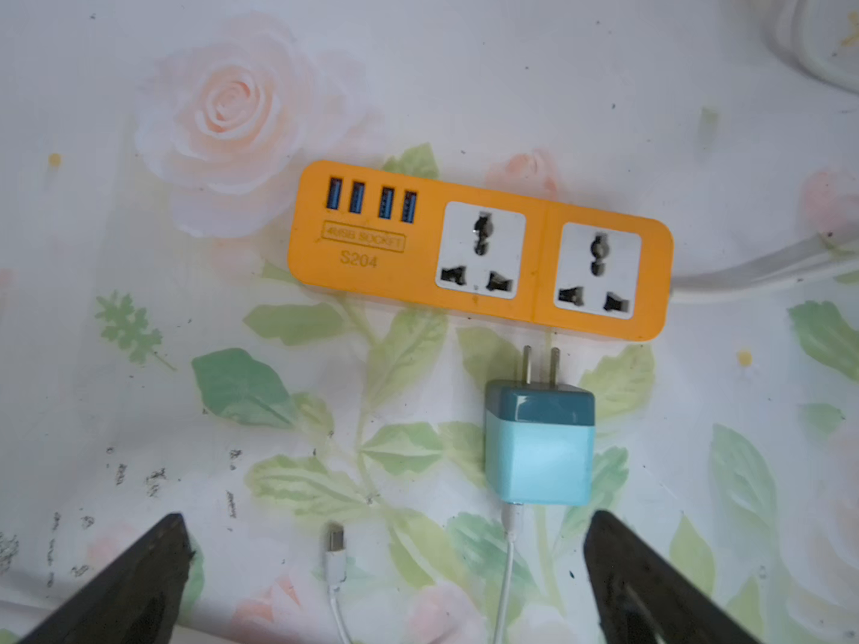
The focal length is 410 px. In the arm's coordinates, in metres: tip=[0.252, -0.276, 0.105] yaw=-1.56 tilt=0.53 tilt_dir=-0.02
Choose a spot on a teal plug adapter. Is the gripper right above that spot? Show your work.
Teal plug adapter: pixel (538, 417)
Where the gripper would land: (389, 436)
Error right in the image ≈ 0.062 m
Error up in the image ≈ 0.012 m
Image right, in the arm's axes = (cos(yaw), sin(yaw)) = (cos(-1.56), sin(-1.56)) = (0.011, -1.000)
Image up, in the arm's axes = (-sin(yaw), cos(yaw)) = (1.000, 0.011)
Move = error right * image right + error up * image up = 0.062 * (0.011, -1.000) + 0.012 * (1.000, 0.011) = (0.013, -0.062) m
Target = tip + move = (0.252, -0.276) + (0.013, -0.062) = (0.265, -0.338) m
Distance to move = sqrt(0.013^2 + (-0.062)^2) = 0.063 m
Lined up (within 0.02 m)? 0.063 >= 0.02, so no
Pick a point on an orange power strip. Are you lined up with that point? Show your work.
Orange power strip: pixel (398, 237)
Where the gripper would land: (389, 436)
Error right in the image ≈ 0.004 m
Error up in the image ≈ 0.083 m
Image right, in the arm's axes = (cos(yaw), sin(yaw)) = (cos(-1.56), sin(-1.56)) = (0.011, -1.000)
Image up, in the arm's axes = (-sin(yaw), cos(yaw)) = (1.000, 0.011)
Move = error right * image right + error up * image up = 0.004 * (0.011, -1.000) + 0.083 * (1.000, 0.011) = (0.083, -0.003) m
Target = tip + move = (0.252, -0.276) + (0.083, -0.003) = (0.335, -0.279) m
Distance to move = sqrt(0.083^2 + (-0.003)^2) = 0.083 m
Lined up (within 0.02 m)? 0.083 >= 0.02, so no
